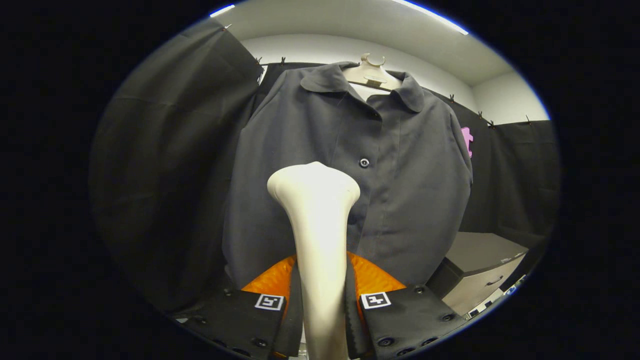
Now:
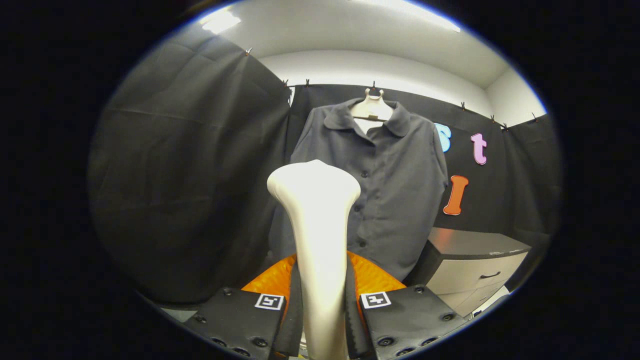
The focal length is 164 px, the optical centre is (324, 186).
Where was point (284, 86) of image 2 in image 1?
[255, 64]
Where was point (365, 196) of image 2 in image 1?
[366, 196]
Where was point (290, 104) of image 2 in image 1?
[259, 82]
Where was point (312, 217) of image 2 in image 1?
moved
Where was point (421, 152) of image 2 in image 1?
[438, 137]
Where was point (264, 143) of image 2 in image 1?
[222, 125]
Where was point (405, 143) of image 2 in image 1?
[421, 122]
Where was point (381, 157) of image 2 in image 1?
[390, 138]
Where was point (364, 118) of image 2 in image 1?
[361, 84]
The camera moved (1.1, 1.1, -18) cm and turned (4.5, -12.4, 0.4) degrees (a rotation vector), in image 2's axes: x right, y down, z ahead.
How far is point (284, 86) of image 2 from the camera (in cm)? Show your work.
Match in image 1: (255, 64)
Lens distortion: too large to triangulate
Depth ≈ 120.7 cm
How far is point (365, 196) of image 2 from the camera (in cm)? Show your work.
Match in image 1: (366, 196)
Lens distortion: small
Corrected for the turn = (366, 196) rotated by (-4.5, 12.4, -0.4) degrees = (407, 210)
Parallax in x = 407 − 365 = 42 px
Pixels from centre = 407 − 324 = 83 px
Depth = (focal length × move right − pixels from centre × move ahead) / parallax = (164 × 1.1 − 83 × (-18)) / 42 = (180.4 − (-1494)) / 42 = 1674.4 / 42 = 39.9 cm
